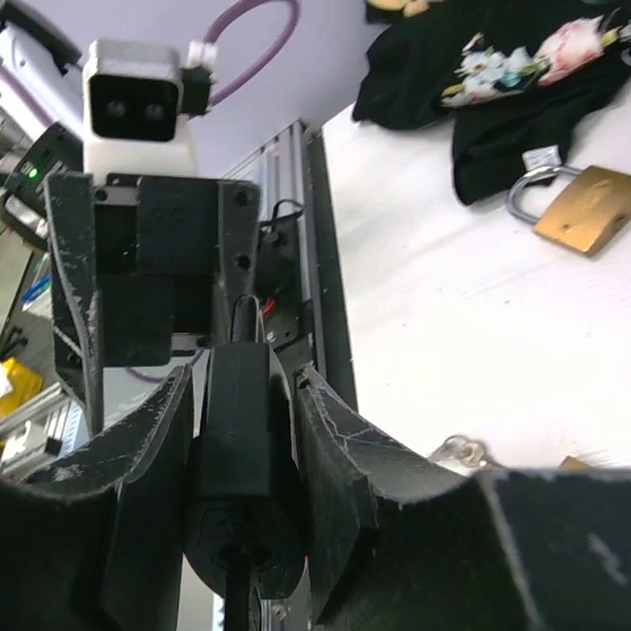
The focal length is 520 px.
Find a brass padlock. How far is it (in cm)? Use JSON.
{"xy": [601, 200], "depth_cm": 37.8}
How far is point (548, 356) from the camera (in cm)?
36.9
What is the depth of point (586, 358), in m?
0.351
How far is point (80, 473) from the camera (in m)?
0.074
